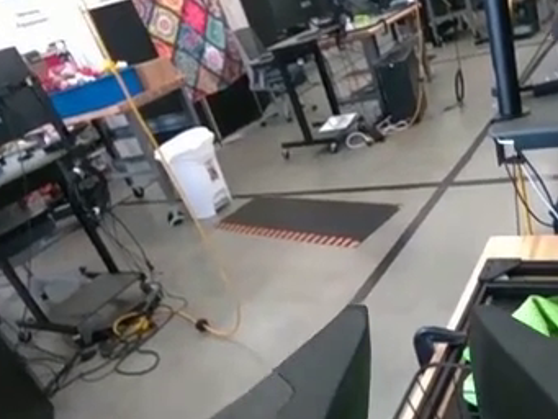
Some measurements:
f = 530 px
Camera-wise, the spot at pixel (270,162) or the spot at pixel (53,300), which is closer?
the spot at pixel (53,300)

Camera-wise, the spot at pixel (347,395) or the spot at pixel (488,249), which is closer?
the spot at pixel (347,395)

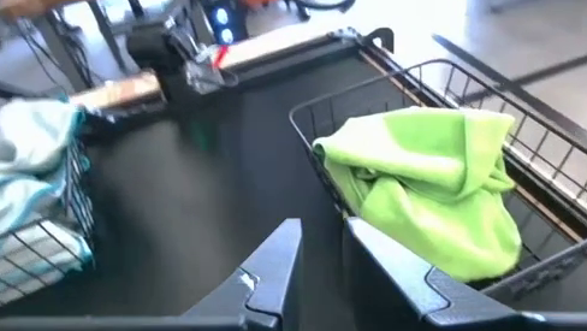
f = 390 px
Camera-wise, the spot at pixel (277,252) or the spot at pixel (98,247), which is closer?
the spot at pixel (277,252)

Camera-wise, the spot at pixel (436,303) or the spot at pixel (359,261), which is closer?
the spot at pixel (436,303)

